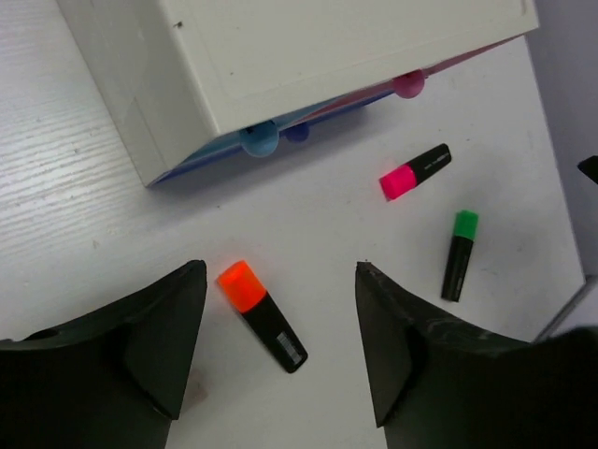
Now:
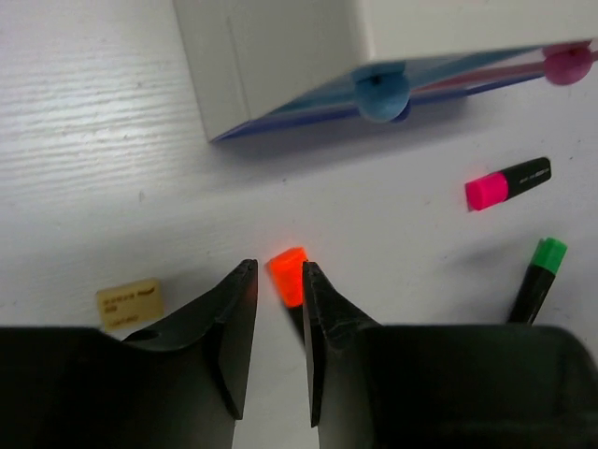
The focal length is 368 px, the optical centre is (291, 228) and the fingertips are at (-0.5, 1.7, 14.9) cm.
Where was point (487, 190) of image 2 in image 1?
[397, 181]
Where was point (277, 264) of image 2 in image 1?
[225, 277]
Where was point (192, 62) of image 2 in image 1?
[117, 124]
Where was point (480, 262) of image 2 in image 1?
[408, 242]
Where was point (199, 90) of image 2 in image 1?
[128, 146]
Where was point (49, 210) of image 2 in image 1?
[16, 271]
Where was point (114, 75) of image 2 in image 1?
[52, 147]
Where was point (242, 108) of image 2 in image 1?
[160, 163]
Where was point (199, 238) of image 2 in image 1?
[153, 270]
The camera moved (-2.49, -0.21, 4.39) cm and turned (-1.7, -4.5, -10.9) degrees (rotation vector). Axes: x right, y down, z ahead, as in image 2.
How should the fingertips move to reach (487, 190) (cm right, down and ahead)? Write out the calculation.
In image 1: (397, 181)
Lens distortion: small
Corrected for the turn = (397, 181) rotated by (1.7, 4.5, 10.9) degrees = (438, 193)
Disparity in x = 438 - 487 = -49 px
Pixels from centre = 438 - 291 = 147 px
Depth = (focal length * move right - pixels from centre * move ahead) / disparity = (368 * (-2.49) - 147 * 4.39) / (-49) = (-916.32 - 645.33) / (-49) = -1561.65 / (-49) = 31.9 cm
Right of the camera = (x - centre x) * depth / focal length = (487 - 291) * 31.9 / 368 = 17.0 cm
Down from the camera = (y - centre y) * depth / focal length = (190 - 228) * 31.9 / 368 = -3.3 cm
Offset = (right, down, depth) - fingertips = (17.0, -3.3, 31.9) - (-0.5, 1.7, 14.9) = (17.5, -5.0, 17.0) cm
Is that point where the fingertips would close? no
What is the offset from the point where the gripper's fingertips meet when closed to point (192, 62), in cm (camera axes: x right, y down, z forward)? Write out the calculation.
In image 1: (117, 124)
Lens distortion: small
Corrected for the turn = (117, 124) rotated by (1.7, 4.5, 10.9) degrees = (172, 88)
Disparity in y = 88 - 62 = 26 px
Pixels from centre = 88 - 228 = -140 px
Depth = (focal length * move down - pixels from centre * move ahead) / disparity = (368 * (-0.21) - (-140) * 4.39) / 26 = (-77.28 - (-614.6)) / 26 = 537.32 / 26 = 20.7 cm
Right of the camera = (x - centre x) * depth / focal length = (192 - 291) * 20.7 / 368 = -5.6 cm
Down from the camera = (y - centre y) * depth / focal length = (62 - 228) * 20.7 / 368 = -9.3 cm
Offset = (right, down, depth) - fingertips = (-5.6, -9.3, 20.7) - (-0.5, 1.7, 14.9) = (-5.1, -11.0, 5.8) cm
Is that point where the fingertips would close? no
